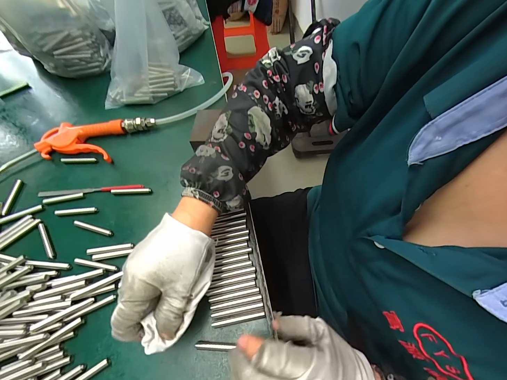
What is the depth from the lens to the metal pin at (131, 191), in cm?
35.0
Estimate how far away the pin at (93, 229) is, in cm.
32.2
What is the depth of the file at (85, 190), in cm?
35.2
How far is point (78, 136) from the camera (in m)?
0.379
